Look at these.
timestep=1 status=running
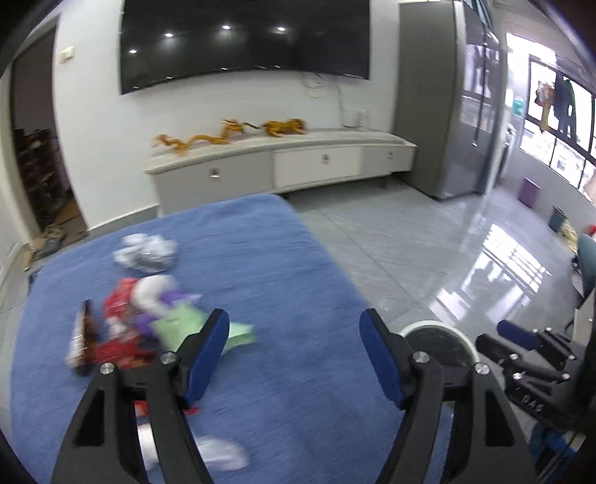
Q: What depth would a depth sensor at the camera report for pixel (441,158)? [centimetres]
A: 133.6
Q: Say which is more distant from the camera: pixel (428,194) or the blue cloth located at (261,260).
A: pixel (428,194)
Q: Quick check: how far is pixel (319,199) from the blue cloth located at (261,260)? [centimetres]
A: 120.3
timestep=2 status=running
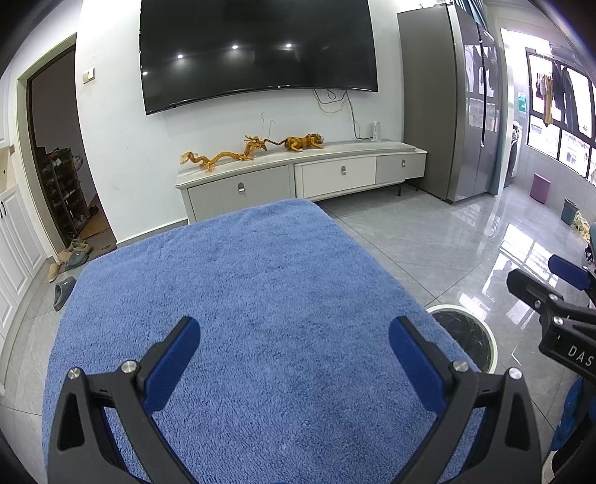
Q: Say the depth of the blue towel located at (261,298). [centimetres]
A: 28.9
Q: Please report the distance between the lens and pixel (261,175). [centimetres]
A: 115.4
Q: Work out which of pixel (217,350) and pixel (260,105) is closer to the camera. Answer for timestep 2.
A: pixel (217,350)
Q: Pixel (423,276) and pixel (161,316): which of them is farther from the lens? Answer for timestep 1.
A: pixel (423,276)
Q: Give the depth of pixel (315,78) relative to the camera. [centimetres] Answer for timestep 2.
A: 114.9
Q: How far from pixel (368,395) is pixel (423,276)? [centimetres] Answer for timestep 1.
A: 92.5
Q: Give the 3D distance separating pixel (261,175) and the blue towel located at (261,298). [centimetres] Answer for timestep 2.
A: 98.7
